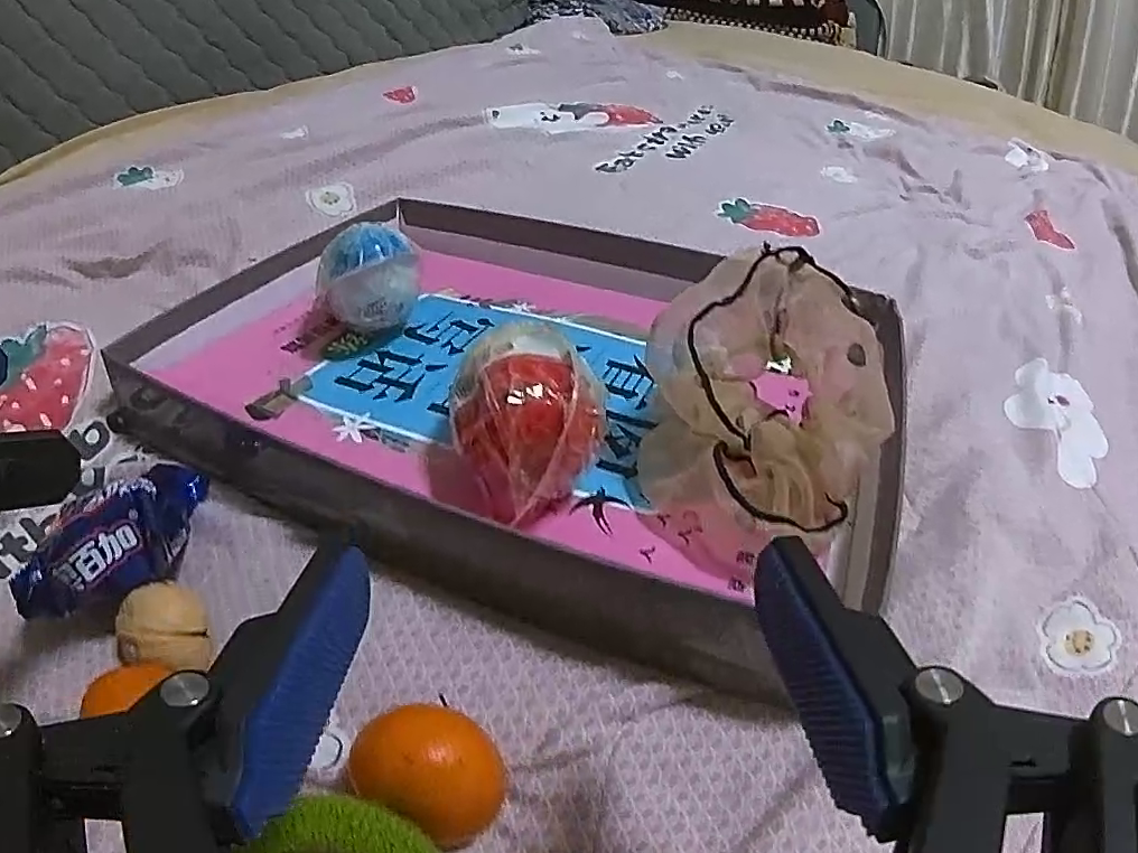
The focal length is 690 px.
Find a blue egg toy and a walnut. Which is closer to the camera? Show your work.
Blue egg toy: at (370, 272), depth ≈ 28.7 cm
Walnut: at (162, 622), depth ≈ 16.6 cm
Compare the depths: 16.6 < 28.7
Answer: walnut
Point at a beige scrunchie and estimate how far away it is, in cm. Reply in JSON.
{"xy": [770, 387], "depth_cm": 23.4}
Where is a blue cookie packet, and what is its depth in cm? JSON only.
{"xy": [109, 555], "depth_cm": 16.9}
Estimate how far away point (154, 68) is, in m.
0.706
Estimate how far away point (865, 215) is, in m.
0.511
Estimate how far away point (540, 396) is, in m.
0.207
